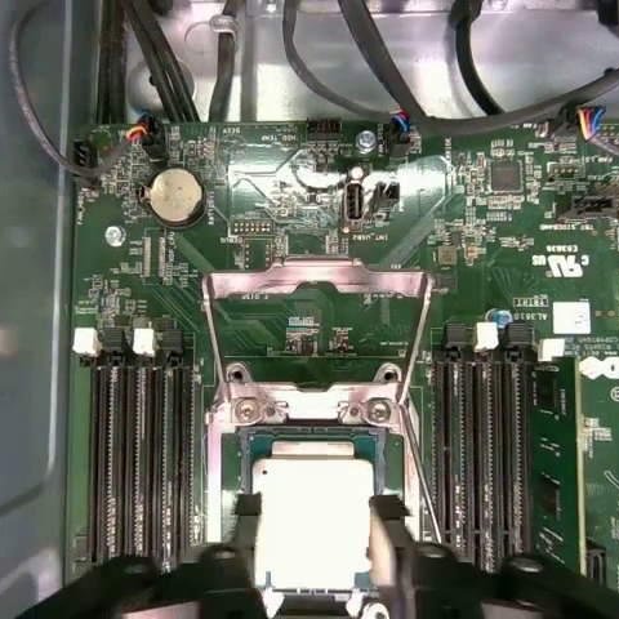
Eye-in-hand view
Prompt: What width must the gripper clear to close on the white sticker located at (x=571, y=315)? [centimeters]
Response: 1.4

